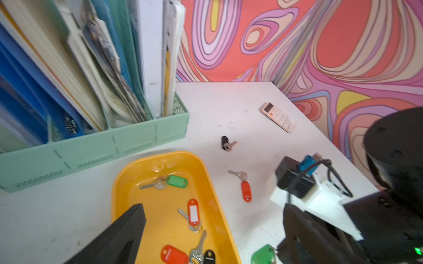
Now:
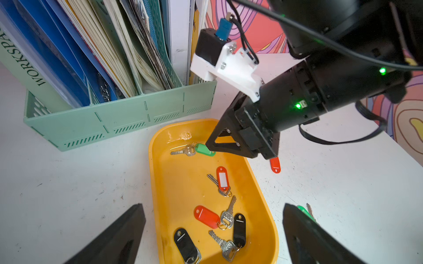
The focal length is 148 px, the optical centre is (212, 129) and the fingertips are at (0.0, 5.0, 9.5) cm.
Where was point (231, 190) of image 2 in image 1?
[202, 225]
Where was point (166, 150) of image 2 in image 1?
[135, 185]
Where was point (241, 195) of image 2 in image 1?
[211, 230]
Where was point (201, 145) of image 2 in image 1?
[172, 176]
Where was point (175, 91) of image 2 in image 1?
[146, 124]
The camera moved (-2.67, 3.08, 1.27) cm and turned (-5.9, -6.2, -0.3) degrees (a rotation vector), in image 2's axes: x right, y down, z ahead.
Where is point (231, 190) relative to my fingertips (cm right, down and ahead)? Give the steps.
Same point in image 1: (202, 225)
Lens distortion: small, but non-square pixels can throw off triangulation
Estimated depth ≈ 29.8 cm
Right of the camera ≈ 3.9 cm
Down from the camera ≈ 11.5 cm
Offset = (right, down, depth) − fingertips = (3.9, 11.5, 29.8) − (0.0, 5.0, 9.5) = (3.9, 6.5, 20.3) cm
Is that point where the fingertips would close? no
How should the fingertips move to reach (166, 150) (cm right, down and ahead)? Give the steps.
Same point in image 1: (135, 185)
Lens distortion: small, but non-square pixels can throw off triangulation
Estimated depth ≈ 31.6 cm
Right of the camera ≈ -9.7 cm
Down from the camera ≈ 4.2 cm
Offset = (right, down, depth) − fingertips = (-9.7, 4.2, 31.6) − (0.0, 5.0, 9.5) = (-9.7, -0.8, 22.1) cm
Is that point where the fingertips would close? no
